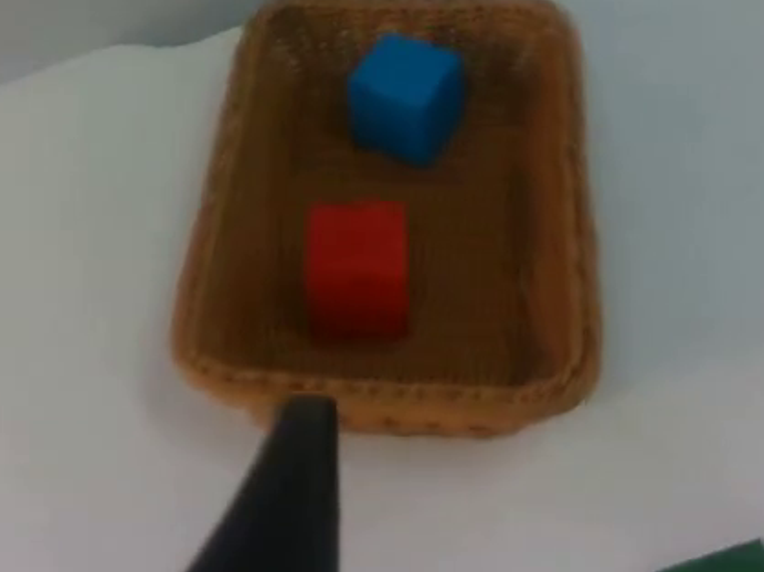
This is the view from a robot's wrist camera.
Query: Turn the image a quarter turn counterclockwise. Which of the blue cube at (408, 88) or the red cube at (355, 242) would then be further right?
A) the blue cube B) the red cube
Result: B
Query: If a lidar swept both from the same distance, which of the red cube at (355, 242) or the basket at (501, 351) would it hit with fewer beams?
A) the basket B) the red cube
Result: B
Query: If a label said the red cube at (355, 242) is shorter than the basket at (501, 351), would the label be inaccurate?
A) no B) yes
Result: A
